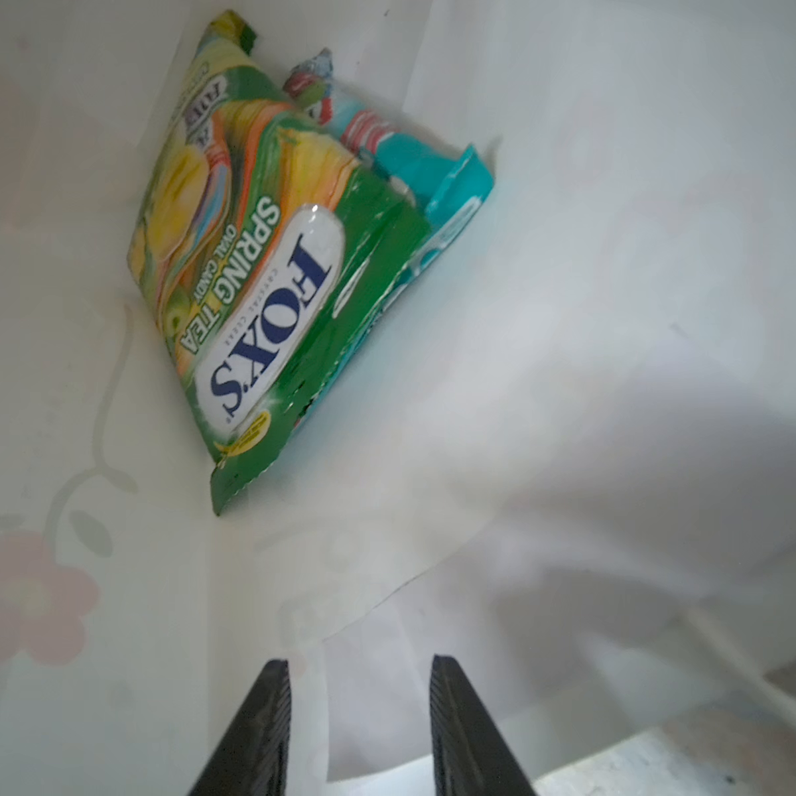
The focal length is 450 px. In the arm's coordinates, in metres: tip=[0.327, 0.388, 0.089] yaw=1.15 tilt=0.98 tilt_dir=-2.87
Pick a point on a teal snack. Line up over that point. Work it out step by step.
Teal snack: at (439, 199)
Spot straight below the gripper: (490, 636)
Offset right in the picture ≈ 0.005 m, after correcting for the viewing angle (in raw pixels, the point is left of the landing spot)
Offset up in the picture ≈ 0.129 m
Picture right, in the arm's axes = (cos(yaw), sin(yaw)) = (cos(1.15), sin(1.15)) = (0.408, 0.913)
Picture up, in the arm's axes = (-sin(yaw), cos(yaw)) = (-0.913, 0.408)
Move = offset right * picture right + offset up * picture up = 0.005 * (0.408, 0.913) + 0.129 * (-0.913, 0.408) = (-0.116, 0.057) m
Goal = tip + move = (0.327, 0.388) + (-0.116, 0.057) = (0.211, 0.445) m
Length of the move = sqrt((-0.116)^2 + 0.057^2) = 0.129 m
Lined up to begin with (within 0.02 m)? 0.129 >= 0.02, so no
